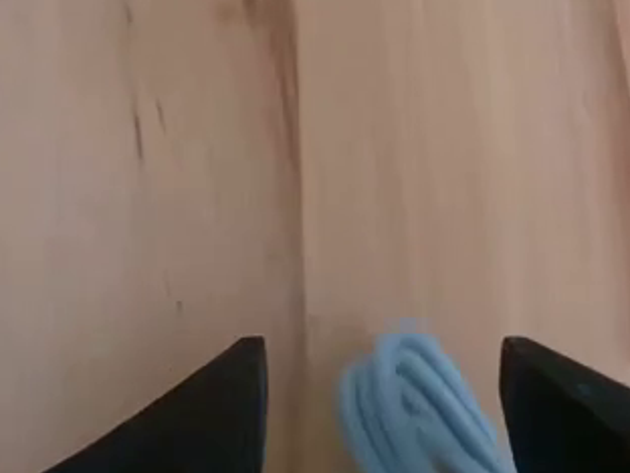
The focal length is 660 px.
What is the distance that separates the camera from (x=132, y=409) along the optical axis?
11.5cm

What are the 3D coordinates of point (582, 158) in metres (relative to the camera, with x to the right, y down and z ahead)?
(0.061, -0.018, 0.146)

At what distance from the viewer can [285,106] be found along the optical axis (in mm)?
134

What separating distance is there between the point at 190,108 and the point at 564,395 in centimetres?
8.7

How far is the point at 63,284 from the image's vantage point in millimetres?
117

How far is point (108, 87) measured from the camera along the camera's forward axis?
0.13 m

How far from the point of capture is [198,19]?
0.13 metres

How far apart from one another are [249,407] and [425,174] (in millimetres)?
71

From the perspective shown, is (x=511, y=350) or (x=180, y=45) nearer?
(x=511, y=350)

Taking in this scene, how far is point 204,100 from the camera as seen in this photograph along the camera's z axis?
0.428ft

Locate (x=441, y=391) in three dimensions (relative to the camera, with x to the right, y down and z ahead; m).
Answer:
(0.024, 0.029, 0.121)

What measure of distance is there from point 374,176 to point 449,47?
37mm

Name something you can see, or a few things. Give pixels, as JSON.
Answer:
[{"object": "pale blue cable", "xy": [435, 437]}]

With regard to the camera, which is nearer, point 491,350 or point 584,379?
point 584,379

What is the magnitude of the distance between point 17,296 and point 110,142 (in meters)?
0.03

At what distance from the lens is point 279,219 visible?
0.420 ft

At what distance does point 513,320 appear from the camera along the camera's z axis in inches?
5.27

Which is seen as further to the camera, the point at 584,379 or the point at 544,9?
the point at 544,9
